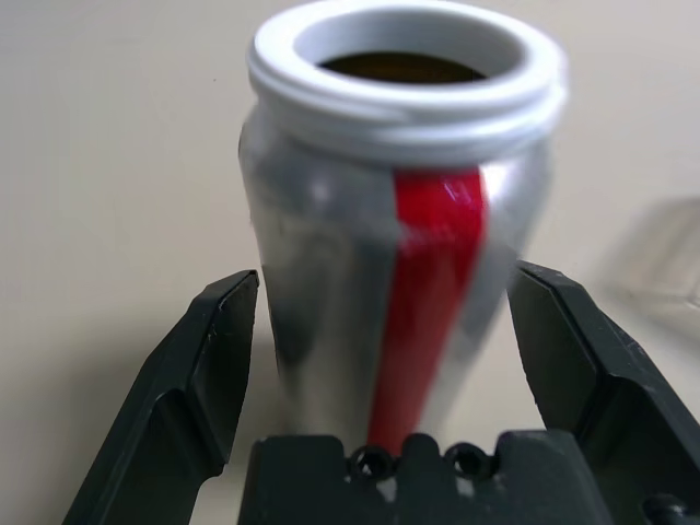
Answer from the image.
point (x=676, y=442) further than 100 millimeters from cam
No.
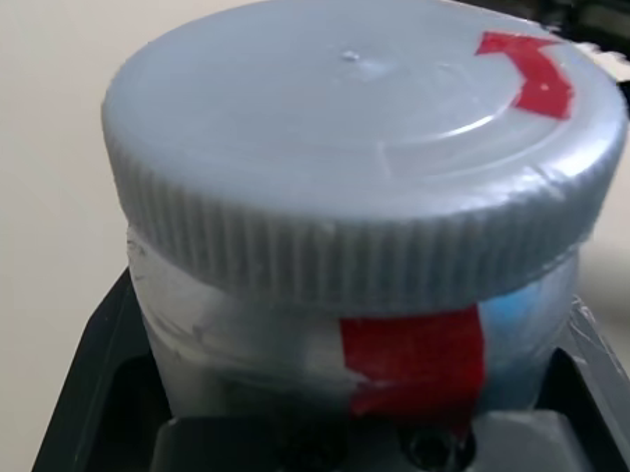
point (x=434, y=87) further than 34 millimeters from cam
Yes.
